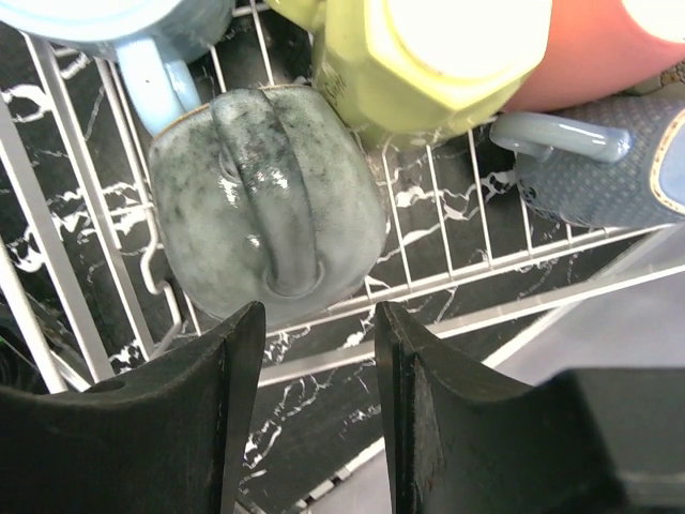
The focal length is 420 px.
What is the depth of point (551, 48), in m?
0.163
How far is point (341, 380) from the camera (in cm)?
32.0
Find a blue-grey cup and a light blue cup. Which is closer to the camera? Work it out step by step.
Blue-grey cup: at (268, 195), depth ≈ 12.7 cm
Light blue cup: at (153, 36), depth ≈ 15.0 cm
Compare the depths: 12.7 < 15.0
Closer: blue-grey cup
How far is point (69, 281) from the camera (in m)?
0.182
